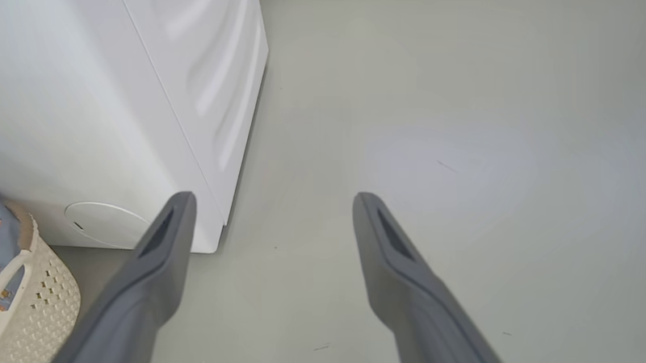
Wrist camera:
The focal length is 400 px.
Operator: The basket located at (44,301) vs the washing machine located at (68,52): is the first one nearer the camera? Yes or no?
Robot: no
